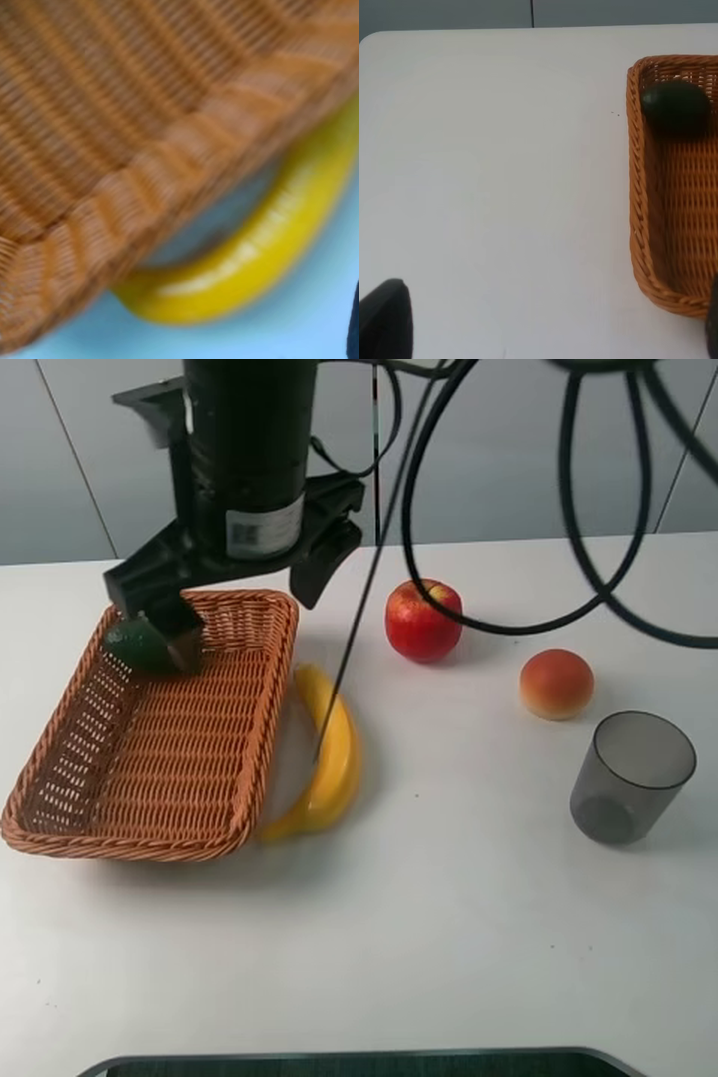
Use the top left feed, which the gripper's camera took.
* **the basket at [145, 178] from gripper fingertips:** 12.4 cm.
